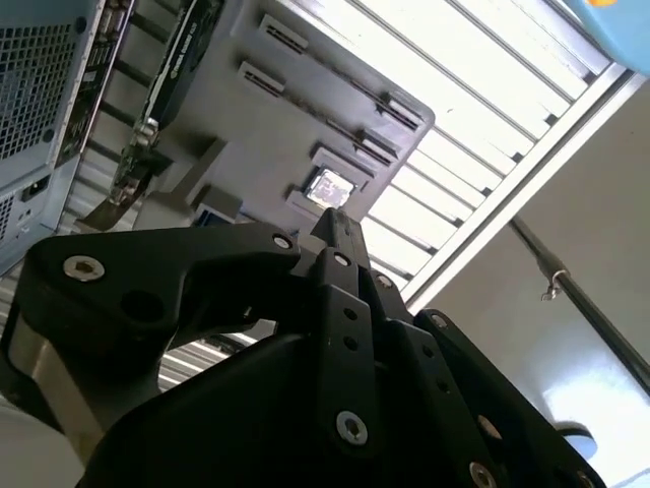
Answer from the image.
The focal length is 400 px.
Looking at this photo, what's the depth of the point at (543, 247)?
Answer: about 57.9 centimetres
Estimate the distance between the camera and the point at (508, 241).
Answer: about 130.4 centimetres
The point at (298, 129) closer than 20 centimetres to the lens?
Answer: nope
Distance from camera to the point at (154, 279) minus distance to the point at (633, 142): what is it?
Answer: about -106.2 centimetres
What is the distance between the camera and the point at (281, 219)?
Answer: about 39.0 centimetres
